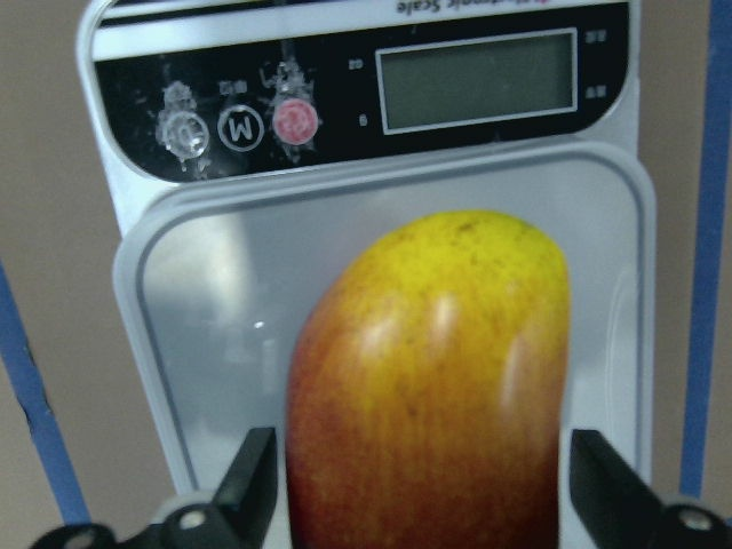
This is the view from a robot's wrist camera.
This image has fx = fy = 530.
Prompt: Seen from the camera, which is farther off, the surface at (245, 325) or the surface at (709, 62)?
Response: surface at (709, 62)

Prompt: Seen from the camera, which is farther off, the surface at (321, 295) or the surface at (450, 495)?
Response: surface at (321, 295)

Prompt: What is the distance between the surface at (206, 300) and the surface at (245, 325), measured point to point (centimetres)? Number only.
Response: 1.2

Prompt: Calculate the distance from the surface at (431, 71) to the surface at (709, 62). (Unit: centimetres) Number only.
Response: 10.2

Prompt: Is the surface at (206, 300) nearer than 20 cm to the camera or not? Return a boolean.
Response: true

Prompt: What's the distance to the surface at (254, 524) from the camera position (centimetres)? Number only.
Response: 12.6

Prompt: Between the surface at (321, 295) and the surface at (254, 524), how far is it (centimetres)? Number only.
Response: 5.8

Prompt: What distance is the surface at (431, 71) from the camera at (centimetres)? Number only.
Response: 13.8

